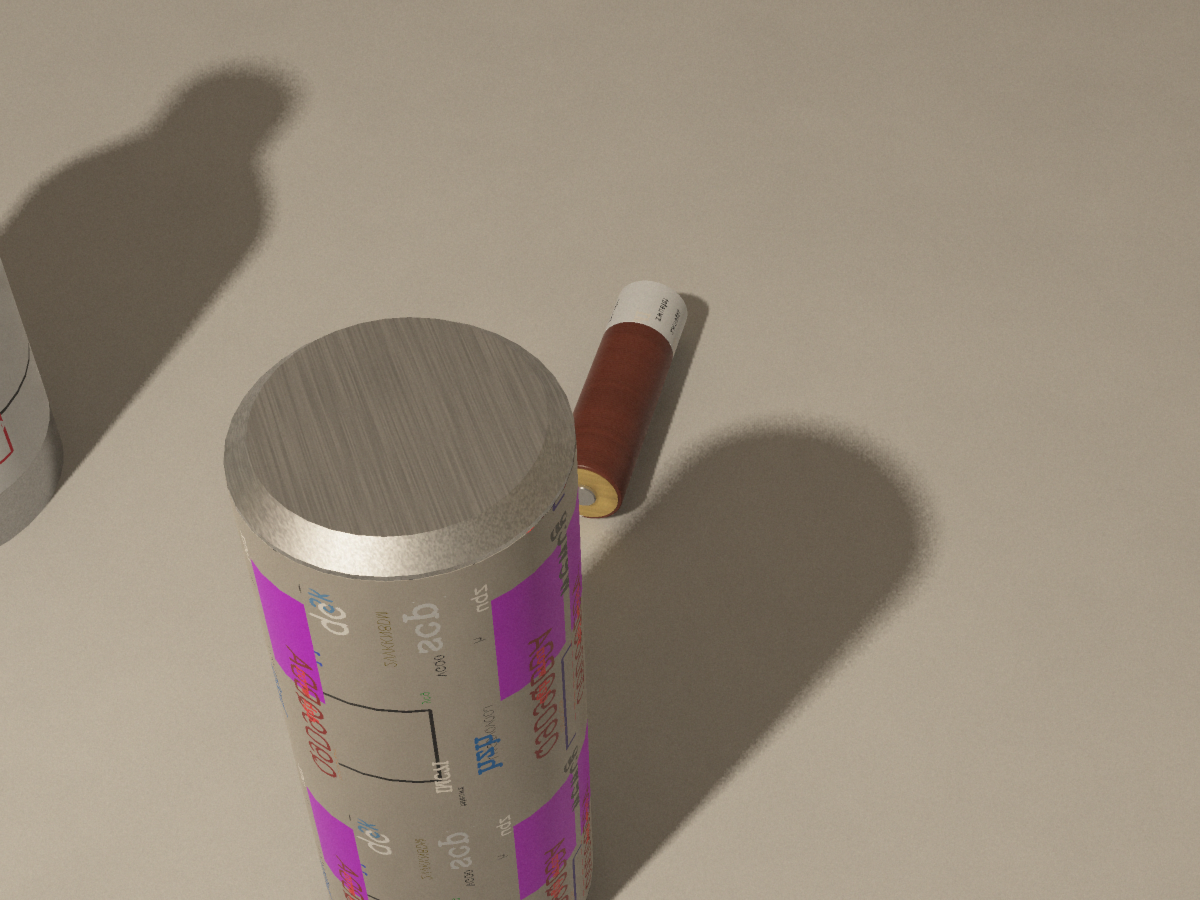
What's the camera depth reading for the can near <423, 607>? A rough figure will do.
271 mm.
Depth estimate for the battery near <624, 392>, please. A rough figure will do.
445 mm.
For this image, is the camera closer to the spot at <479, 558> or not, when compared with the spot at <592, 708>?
Yes.
